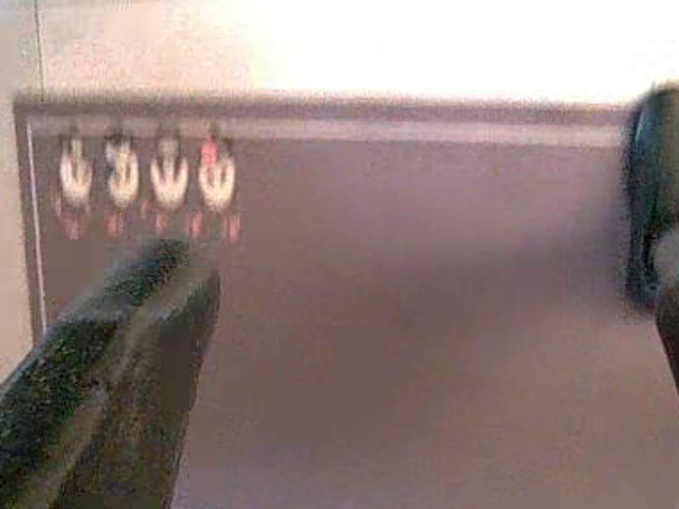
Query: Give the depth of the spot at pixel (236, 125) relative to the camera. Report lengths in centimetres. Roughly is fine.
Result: That's 66 centimetres.
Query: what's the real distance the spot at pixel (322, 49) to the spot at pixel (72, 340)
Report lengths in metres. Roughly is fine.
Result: approx 0.58 metres
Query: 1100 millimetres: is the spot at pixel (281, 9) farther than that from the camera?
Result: No.
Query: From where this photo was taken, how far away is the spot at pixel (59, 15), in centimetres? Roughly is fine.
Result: Around 68 centimetres.
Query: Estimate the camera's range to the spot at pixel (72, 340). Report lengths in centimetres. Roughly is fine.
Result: Its depth is about 7 centimetres.
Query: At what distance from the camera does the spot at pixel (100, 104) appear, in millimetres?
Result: It's roughly 685 millimetres from the lens.
